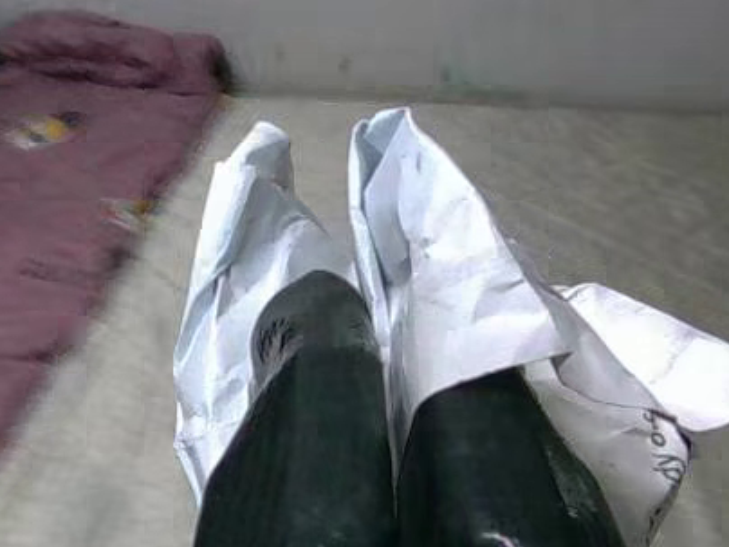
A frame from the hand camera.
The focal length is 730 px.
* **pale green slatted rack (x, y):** Not in the image
